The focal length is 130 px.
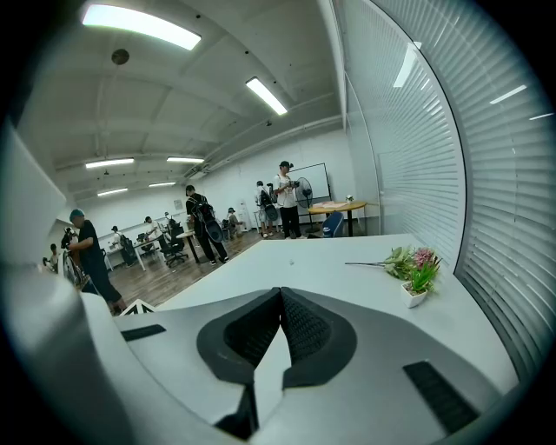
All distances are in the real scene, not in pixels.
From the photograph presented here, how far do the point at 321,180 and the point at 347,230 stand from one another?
4.676 ft

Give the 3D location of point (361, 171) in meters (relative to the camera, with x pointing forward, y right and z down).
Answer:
(1.831, 1.310, -0.825)

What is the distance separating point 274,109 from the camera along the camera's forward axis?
2139mm

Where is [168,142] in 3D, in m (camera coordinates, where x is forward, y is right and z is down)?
(2.923, -3.436, -2.493)

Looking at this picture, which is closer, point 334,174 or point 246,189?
point 334,174

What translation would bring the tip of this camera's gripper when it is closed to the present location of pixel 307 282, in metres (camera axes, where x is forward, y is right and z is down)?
(0.315, 0.102, 0.154)

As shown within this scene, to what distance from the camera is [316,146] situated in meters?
3.299

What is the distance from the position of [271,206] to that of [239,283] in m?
3.087

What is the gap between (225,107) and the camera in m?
2.538

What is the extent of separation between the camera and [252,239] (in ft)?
12.315

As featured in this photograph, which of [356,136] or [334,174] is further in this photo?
[334,174]

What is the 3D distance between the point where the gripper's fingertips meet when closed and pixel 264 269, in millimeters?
498

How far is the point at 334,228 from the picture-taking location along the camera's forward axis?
1.178m

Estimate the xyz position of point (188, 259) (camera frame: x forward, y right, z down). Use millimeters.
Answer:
(3003, -2460, 977)

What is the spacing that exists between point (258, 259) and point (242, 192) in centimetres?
439.9

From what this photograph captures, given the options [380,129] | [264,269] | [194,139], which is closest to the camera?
[264,269]

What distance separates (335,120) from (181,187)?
6.679 metres

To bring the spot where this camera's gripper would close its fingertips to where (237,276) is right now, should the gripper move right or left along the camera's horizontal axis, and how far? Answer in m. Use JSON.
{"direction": "left", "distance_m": 0.185}

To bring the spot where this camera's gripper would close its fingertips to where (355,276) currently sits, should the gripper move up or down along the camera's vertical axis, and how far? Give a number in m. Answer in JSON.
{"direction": "down", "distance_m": 0.129}

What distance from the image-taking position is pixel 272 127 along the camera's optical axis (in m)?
3.576

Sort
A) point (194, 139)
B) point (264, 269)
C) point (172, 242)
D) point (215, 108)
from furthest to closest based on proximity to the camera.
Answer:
point (194, 139)
point (172, 242)
point (215, 108)
point (264, 269)

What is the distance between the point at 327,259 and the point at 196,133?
4801 mm

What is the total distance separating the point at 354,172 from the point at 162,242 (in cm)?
555.6

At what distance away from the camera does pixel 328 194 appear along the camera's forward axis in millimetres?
3186

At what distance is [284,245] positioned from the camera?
824 mm

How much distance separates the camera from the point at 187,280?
78.76 inches
